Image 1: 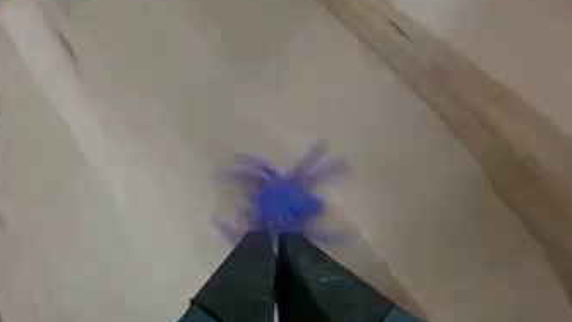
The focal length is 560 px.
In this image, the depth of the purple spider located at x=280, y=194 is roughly 0.140 metres.
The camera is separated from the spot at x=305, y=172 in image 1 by 0.141 metres.
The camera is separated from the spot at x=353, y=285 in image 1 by 0.083 metres.
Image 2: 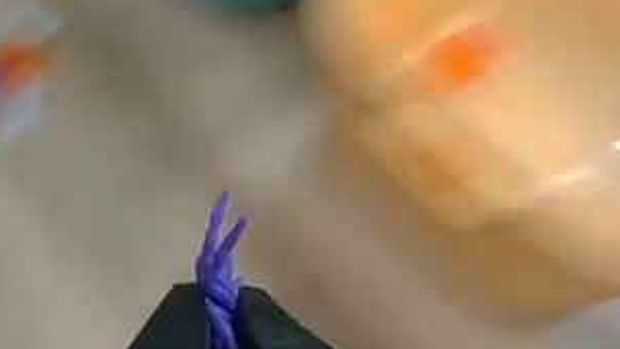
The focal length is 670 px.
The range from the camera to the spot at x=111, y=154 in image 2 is 0.265 metres.
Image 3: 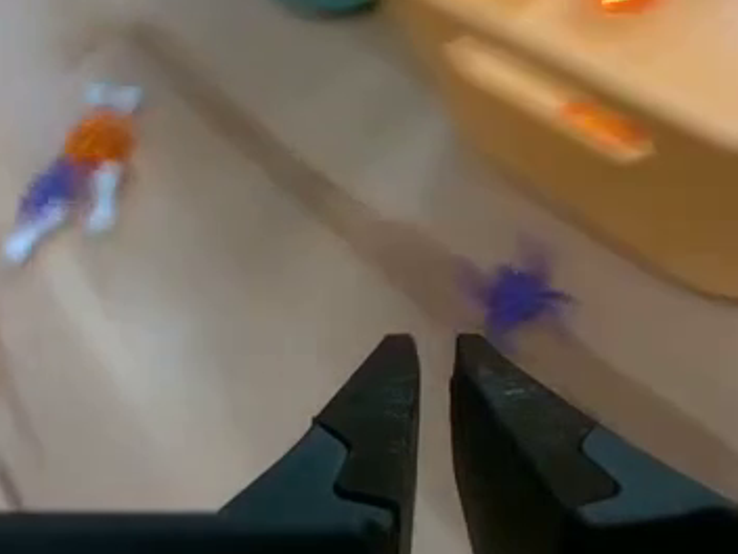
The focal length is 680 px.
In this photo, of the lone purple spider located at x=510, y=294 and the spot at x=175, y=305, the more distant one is the spot at x=175, y=305.
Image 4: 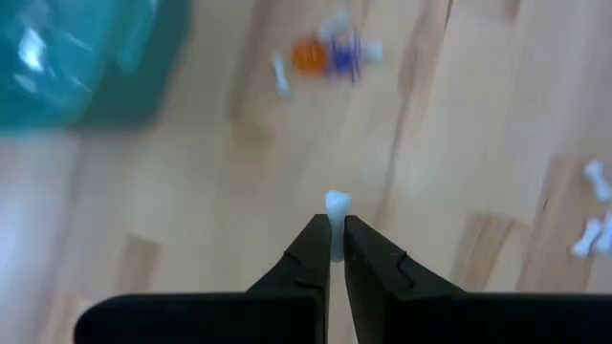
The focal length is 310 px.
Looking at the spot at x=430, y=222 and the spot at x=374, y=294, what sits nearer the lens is the spot at x=374, y=294.
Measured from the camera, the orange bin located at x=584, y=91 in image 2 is 0.315 metres away.
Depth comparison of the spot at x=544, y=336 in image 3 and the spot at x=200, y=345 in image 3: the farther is the spot at x=200, y=345 in image 3.
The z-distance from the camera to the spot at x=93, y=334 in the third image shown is 0.213 metres.
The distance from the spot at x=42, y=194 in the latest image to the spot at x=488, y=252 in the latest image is 0.311 metres.
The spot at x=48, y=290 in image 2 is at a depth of 0.232 metres.
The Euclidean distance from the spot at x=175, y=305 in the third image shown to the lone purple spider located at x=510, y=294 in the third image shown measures 0.101 metres.
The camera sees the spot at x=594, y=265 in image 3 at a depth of 0.179 metres.
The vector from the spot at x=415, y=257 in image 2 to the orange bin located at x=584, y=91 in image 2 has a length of 0.111 metres.
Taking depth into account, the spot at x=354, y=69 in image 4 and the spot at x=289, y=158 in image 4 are 0.074 metres apart.
